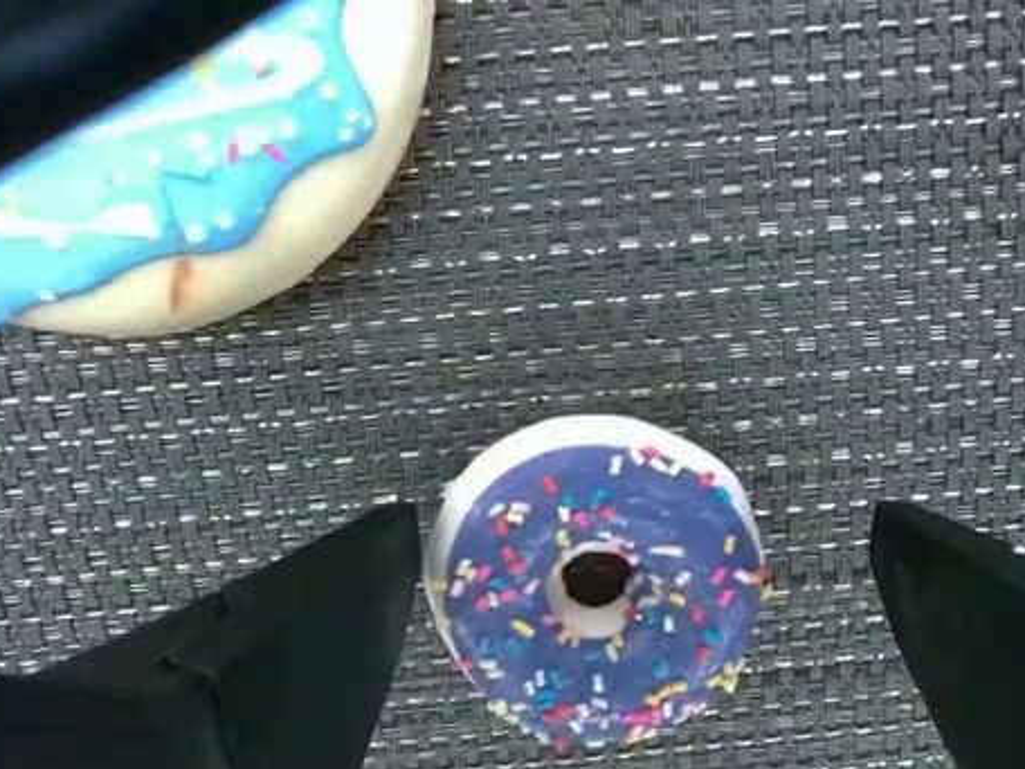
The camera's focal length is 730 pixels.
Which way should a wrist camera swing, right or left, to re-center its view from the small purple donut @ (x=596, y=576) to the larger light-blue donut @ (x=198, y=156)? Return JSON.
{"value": "left"}
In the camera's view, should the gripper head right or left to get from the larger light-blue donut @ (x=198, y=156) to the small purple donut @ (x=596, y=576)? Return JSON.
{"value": "right"}
